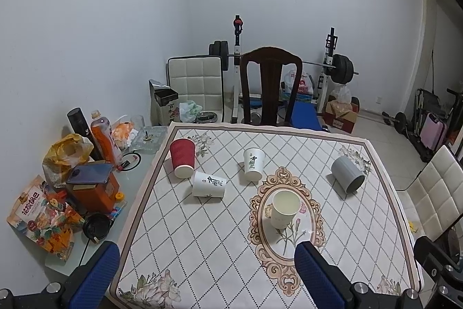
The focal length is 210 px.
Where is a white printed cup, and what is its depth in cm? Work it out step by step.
Location: (209, 184)
Edges: (190, 183), (225, 186)
Size in pixels = sqrt((225 - 190)**2 + (186 - 183)**2) = 35 px
Real size ~ 9.3 cm
Depth = focal length * real size / size in pixels = 210 * 9.3 / 35 = 55.8 cm
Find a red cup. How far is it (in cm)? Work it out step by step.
Location: (182, 157)
Edges: (182, 138), (182, 179)
Size in pixels = 179 - 138 = 41 px
Real size ~ 13.0 cm
Depth = focal length * real size / size in pixels = 210 * 13.0 / 41 = 66.6 cm
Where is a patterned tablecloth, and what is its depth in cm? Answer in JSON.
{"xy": [204, 256], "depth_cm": 48.1}
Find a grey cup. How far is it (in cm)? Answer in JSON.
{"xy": [347, 174], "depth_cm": 53.4}
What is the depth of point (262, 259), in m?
0.463
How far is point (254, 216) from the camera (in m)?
0.546
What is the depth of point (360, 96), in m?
2.061
